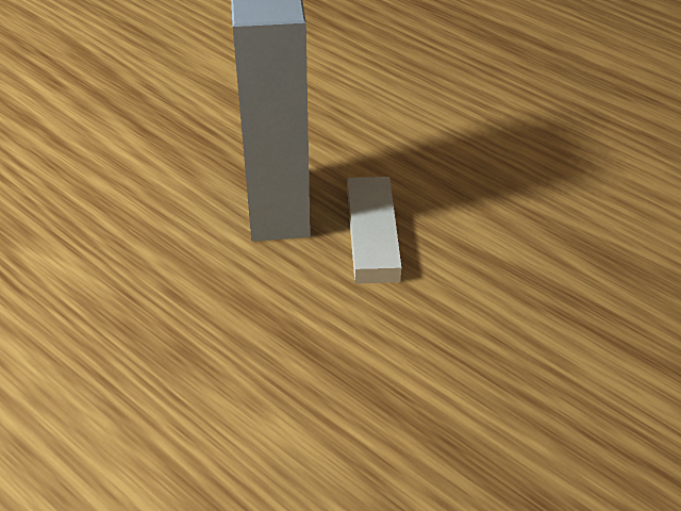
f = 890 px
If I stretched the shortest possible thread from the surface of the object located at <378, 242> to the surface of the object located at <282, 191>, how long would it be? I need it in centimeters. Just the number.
2.0
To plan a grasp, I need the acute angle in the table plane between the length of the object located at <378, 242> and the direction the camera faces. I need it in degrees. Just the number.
4
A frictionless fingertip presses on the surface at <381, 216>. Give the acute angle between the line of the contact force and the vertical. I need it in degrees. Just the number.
0
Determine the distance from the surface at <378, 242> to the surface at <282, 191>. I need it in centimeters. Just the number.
5.0
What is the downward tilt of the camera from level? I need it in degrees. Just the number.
47
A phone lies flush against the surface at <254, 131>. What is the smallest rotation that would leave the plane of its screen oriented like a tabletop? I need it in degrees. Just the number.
90
